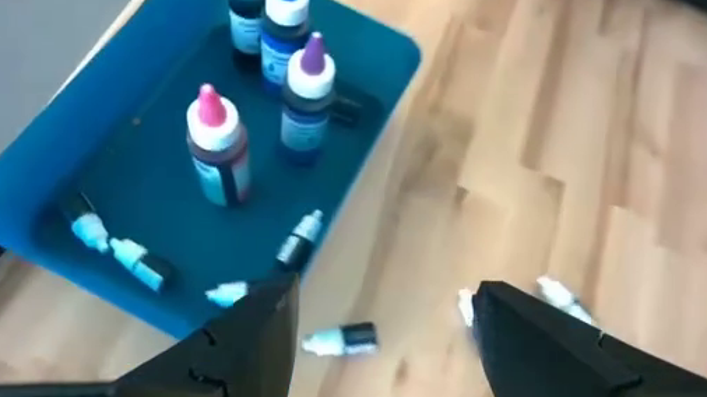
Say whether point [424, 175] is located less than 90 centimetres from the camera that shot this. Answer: Yes.
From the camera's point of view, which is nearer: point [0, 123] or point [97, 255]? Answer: Point [97, 255].
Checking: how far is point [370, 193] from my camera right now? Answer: About 35.5 centimetres.
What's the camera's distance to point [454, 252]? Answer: About 34.7 centimetres.
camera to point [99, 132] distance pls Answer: About 32.0 centimetres.
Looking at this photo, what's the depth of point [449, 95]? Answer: About 40.5 centimetres.
